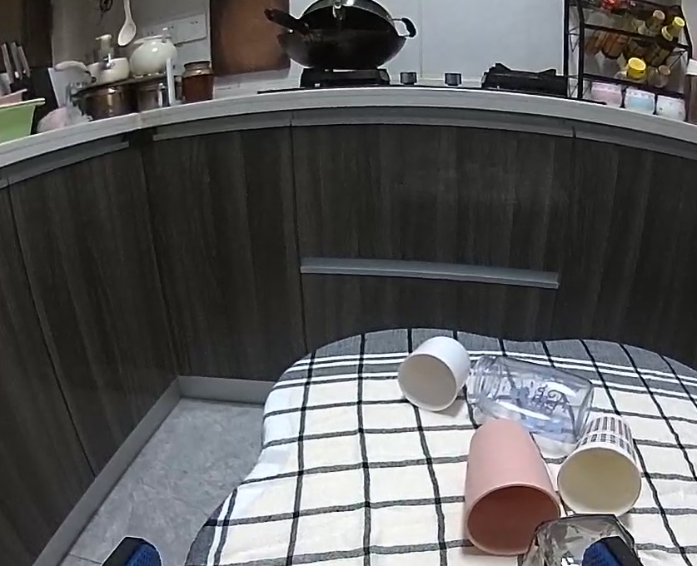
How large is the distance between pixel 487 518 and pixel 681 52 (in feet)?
4.72

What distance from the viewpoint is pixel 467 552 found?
1.140 feet

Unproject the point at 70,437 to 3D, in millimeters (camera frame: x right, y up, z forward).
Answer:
(-585, -290, 917)

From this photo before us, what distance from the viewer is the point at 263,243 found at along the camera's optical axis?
1197 millimetres

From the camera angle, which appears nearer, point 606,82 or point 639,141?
point 639,141

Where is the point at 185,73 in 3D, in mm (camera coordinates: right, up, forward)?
(-511, 687, 1482)

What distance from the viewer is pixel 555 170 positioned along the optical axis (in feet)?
3.29

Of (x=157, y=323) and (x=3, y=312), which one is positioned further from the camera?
(x=157, y=323)

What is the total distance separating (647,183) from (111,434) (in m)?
1.33

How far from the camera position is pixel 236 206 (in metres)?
1.18

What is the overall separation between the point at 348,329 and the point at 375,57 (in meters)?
0.71

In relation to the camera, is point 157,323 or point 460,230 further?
point 157,323

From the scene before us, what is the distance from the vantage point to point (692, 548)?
319 mm

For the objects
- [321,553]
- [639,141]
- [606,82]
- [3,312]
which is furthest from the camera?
[606,82]

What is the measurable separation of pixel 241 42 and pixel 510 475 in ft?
5.29

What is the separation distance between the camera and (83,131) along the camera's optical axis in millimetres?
920

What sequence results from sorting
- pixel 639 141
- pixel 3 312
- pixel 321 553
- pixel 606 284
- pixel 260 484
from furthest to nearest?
pixel 606 284
pixel 639 141
pixel 3 312
pixel 260 484
pixel 321 553

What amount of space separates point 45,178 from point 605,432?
3.215 feet

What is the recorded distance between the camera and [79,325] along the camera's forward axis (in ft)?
3.17

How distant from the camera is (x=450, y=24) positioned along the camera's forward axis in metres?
1.43

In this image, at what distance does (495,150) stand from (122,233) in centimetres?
83.8

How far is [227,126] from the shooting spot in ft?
3.63

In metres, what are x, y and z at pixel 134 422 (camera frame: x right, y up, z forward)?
(-0.541, -0.326, 1.168)
